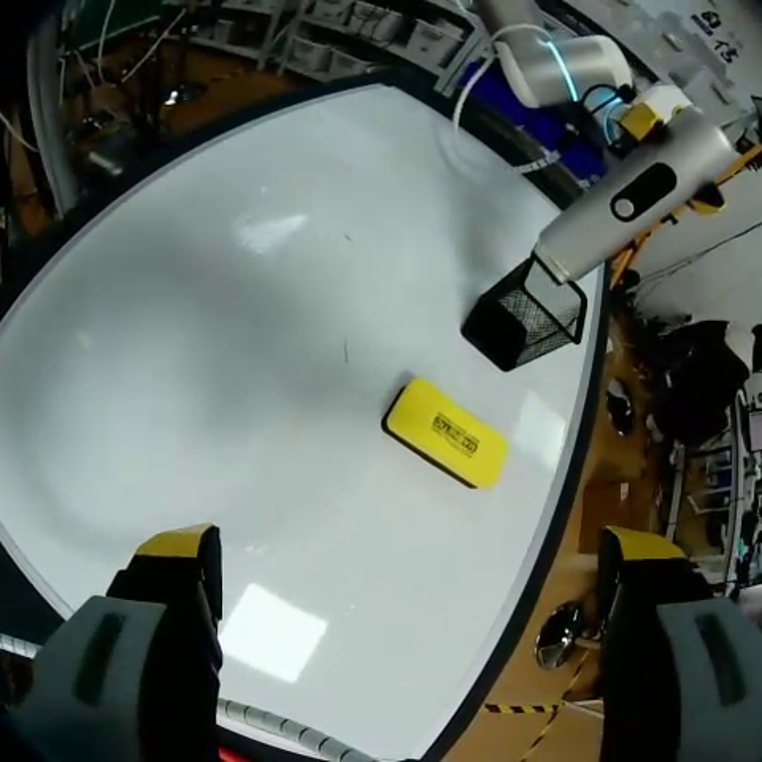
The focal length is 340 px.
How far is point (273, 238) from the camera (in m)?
0.277
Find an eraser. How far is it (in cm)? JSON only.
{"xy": [446, 434], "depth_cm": 27.0}
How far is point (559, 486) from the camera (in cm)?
34.0
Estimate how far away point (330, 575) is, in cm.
22.1
